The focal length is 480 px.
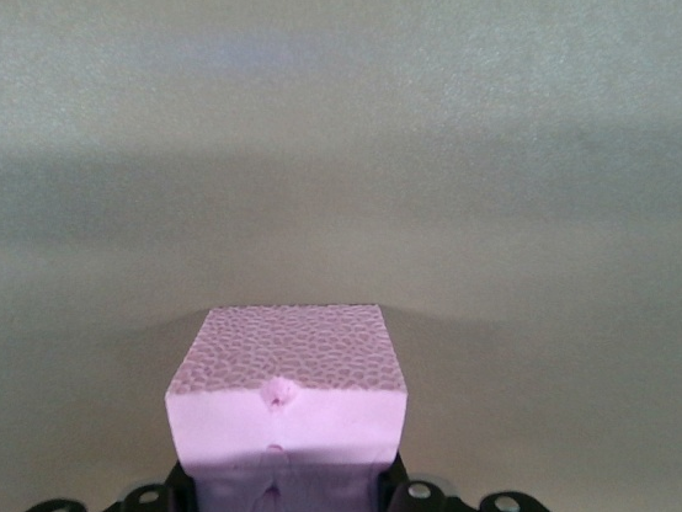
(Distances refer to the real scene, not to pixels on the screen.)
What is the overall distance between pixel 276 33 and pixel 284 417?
0.11m

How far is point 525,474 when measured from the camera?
0.646 ft

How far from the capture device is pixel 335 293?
0.17m

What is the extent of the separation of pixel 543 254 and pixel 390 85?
0.262 ft

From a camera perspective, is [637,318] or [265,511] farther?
[637,318]

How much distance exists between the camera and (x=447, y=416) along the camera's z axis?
188 millimetres

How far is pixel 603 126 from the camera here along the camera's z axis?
162mm

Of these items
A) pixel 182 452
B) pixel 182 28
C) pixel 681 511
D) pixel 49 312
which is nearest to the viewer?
pixel 182 452

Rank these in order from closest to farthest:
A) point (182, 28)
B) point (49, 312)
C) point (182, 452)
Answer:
1. point (182, 452)
2. point (182, 28)
3. point (49, 312)

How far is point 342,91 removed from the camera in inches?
6.10

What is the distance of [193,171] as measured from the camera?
0.522 feet

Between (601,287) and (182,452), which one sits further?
(601,287)

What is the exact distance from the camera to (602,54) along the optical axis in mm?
156

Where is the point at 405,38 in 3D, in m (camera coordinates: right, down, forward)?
(0.020, -0.068, 0.152)

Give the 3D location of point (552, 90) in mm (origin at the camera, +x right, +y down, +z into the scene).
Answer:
(68, -54, 158)

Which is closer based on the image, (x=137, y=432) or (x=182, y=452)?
(x=182, y=452)

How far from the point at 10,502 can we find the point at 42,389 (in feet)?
0.19

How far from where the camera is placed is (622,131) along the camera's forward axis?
16.2 centimetres

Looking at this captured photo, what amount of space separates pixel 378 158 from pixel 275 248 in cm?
4.7

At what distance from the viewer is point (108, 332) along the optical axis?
0.17m

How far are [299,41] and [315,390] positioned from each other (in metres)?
0.11

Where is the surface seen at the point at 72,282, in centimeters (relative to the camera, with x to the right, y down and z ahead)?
(-9.7, 1.0, 16.7)
